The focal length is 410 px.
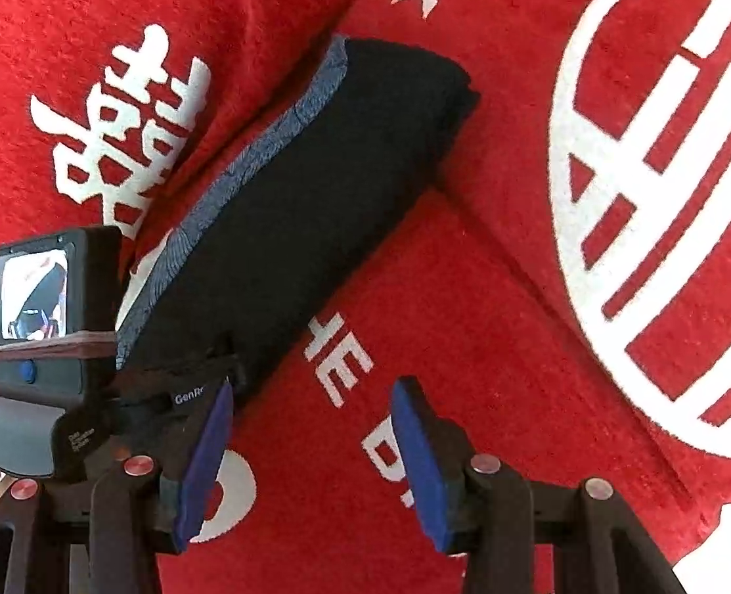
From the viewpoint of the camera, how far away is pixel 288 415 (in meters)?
0.267

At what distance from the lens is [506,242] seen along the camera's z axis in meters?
0.219

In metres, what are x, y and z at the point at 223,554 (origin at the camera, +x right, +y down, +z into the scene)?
(-0.108, 0.213, 0.270)

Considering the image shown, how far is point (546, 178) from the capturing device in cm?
20.9

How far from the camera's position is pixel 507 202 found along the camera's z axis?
22.2cm

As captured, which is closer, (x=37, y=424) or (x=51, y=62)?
(x=37, y=424)

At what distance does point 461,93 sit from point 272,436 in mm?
262

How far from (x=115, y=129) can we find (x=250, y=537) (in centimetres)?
37.5

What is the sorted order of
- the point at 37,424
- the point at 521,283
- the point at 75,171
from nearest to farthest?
the point at 37,424, the point at 521,283, the point at 75,171

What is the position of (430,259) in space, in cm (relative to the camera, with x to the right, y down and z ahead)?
(3.9, -2.2, 23.9)

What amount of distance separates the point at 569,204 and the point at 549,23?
134 mm

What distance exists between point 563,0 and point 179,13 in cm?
31.2

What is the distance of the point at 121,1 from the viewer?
9.12 inches

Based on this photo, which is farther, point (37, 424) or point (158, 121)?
point (158, 121)

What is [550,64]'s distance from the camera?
21.0 cm

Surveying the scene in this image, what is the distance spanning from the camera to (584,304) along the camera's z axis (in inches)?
7.42

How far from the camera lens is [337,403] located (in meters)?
0.250

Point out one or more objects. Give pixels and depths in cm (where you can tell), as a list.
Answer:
- blanket (485,297): 21.8 cm
- folded pants (314,205)
